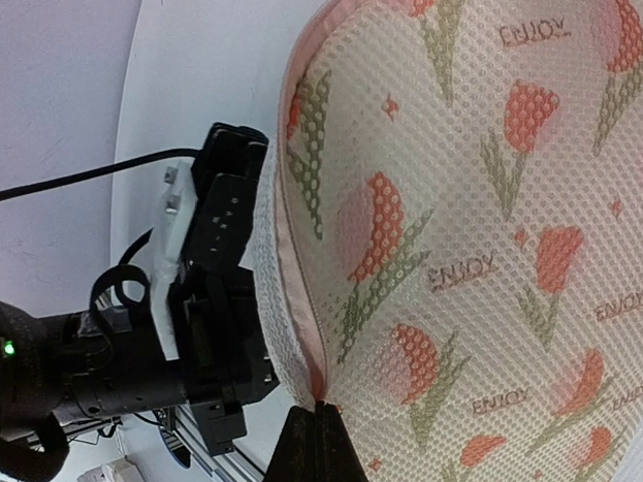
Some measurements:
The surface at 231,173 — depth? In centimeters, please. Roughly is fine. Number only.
11
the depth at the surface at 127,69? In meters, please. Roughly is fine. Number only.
0.46
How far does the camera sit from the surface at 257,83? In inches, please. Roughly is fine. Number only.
11
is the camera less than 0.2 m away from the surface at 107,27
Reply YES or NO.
NO
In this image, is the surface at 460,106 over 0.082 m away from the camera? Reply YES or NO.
YES
